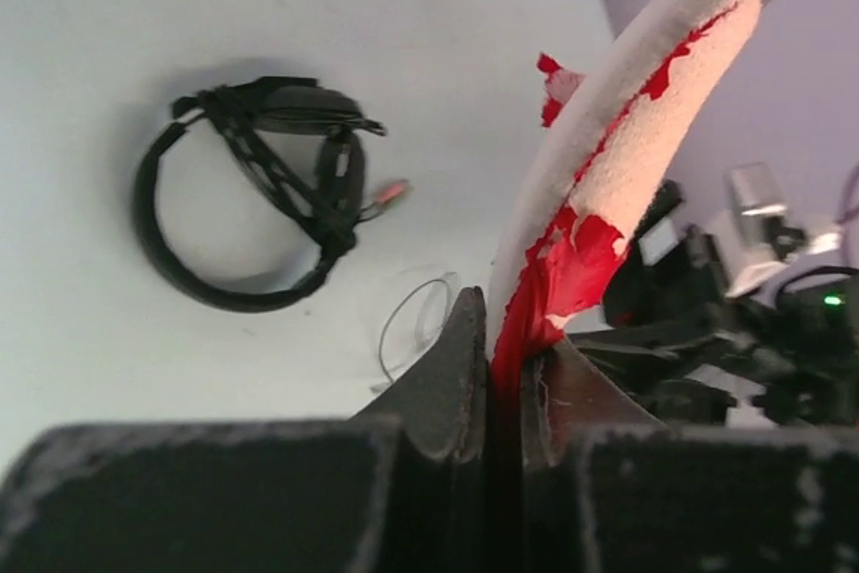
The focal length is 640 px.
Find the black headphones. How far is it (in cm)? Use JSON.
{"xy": [288, 106], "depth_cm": 48.5}
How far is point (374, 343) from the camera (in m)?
0.559
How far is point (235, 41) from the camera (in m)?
0.531
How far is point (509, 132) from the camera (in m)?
0.732
